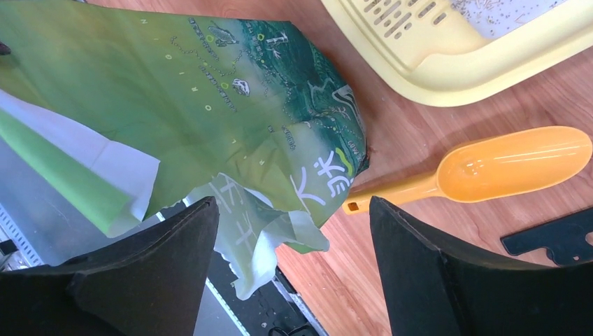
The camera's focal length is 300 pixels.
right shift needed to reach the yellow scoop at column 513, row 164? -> Yes.
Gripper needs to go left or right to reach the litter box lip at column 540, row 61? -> Right!
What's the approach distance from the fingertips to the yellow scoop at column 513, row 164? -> 3.8 inches ahead.
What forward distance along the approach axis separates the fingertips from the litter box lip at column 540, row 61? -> Approximately 4.6 inches.
